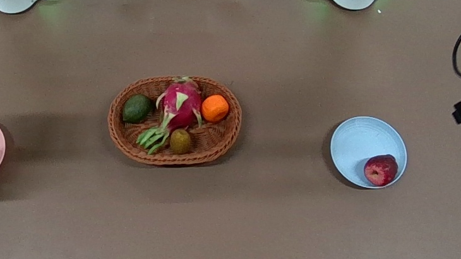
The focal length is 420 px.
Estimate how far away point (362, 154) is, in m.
1.10
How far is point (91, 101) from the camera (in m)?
1.18
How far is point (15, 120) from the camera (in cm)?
116.5
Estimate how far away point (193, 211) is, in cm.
106.6
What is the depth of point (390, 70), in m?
1.20
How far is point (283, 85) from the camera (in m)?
1.19
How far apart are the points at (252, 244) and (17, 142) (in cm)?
68.3
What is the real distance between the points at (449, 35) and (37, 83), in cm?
122.7
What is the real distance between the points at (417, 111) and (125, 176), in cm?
82.4
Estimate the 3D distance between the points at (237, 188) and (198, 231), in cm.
15.0
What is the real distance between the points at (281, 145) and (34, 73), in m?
0.74
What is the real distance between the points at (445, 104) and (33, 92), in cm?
116.6
